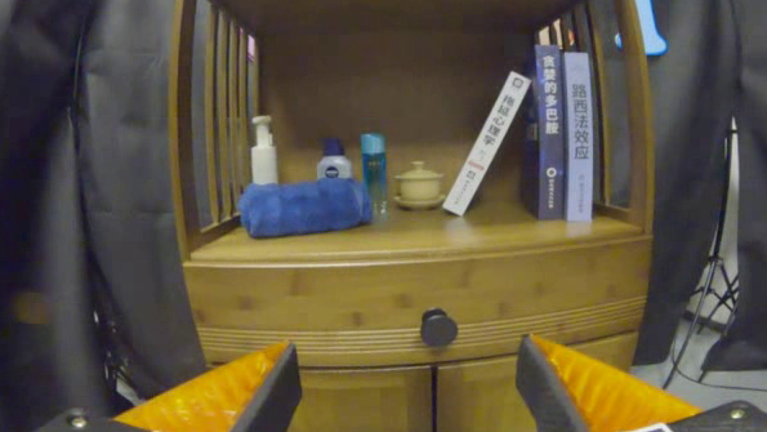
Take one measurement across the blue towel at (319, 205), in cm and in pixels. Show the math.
True span ≈ 17.4 cm
Endpoints: (240, 212), (370, 201)
Span in pixels = sqrt((370 - 240)^2 + (212 - 201)^2) = 130 px
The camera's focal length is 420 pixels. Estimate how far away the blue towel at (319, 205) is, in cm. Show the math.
Depth = focal length * true span / span in pixels = 420 * 17.4 / 130 = 56.2 cm
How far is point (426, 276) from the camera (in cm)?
42.6
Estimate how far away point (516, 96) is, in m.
0.601
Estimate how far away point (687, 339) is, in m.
1.023
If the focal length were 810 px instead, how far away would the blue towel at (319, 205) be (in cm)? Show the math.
Depth = focal length * true span / span in pixels = 810 * 17.4 / 130 = 108.4 cm
